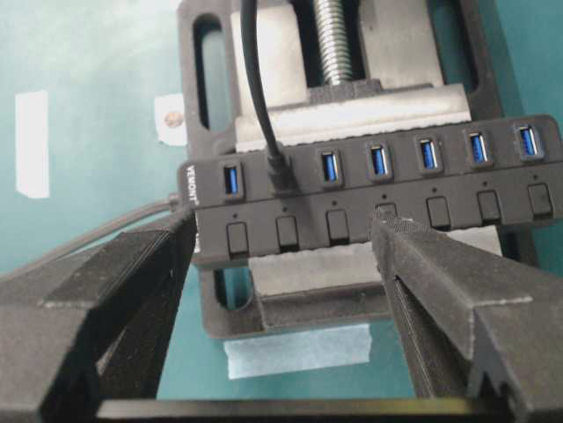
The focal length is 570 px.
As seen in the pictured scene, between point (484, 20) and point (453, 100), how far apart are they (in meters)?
0.098

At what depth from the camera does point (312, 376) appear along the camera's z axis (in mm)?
275

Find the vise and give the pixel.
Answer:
[352,45]

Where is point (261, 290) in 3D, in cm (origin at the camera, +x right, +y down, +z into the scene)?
(-0.6, 2.9, 23.2)

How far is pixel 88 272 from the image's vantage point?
0.100 meters

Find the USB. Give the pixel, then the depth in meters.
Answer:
(281, 175), 0.225 meters

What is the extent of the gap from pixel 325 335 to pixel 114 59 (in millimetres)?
193

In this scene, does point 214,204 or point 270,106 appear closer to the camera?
point 214,204

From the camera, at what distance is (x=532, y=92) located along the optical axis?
11.86 inches

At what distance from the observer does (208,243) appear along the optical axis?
23.5cm

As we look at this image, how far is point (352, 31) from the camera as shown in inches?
11.81

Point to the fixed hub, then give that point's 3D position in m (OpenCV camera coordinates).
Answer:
(369, 198), at (0.038, -0.009, 0.236)

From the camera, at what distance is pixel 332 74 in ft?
0.866

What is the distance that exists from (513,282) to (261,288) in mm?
145

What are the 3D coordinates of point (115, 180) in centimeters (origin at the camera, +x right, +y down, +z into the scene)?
(-8.7, -2.1, 30.7)

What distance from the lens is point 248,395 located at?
275 millimetres

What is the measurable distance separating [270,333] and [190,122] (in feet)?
0.383

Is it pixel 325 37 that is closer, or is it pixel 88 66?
pixel 325 37

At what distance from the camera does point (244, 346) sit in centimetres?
28.0
